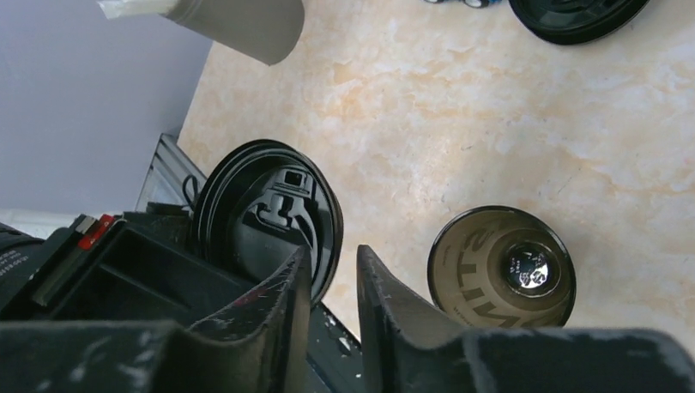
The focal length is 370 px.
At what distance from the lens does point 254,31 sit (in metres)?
0.468

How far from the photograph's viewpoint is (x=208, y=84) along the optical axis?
2.123 feet

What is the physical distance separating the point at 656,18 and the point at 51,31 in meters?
0.729

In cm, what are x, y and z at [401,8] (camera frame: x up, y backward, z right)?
(20.5, -40.4, 5.9)

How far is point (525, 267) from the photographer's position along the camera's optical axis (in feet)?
0.971

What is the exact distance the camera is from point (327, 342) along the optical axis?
0.422m

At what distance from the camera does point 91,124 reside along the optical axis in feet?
2.103

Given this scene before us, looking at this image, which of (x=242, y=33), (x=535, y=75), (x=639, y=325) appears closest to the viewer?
(x=639, y=325)

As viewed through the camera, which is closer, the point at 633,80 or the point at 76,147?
the point at 633,80

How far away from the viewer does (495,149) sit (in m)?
0.327

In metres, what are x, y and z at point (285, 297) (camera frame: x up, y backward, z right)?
(-0.027, -0.098, -0.016)

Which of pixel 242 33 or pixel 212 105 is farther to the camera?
pixel 212 105

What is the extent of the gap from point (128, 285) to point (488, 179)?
28.2 centimetres

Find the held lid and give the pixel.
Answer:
(268, 216)

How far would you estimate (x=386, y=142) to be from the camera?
40.1cm

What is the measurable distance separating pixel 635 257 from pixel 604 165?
0.069 meters

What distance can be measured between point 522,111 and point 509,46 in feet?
0.200

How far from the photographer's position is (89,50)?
0.586 m
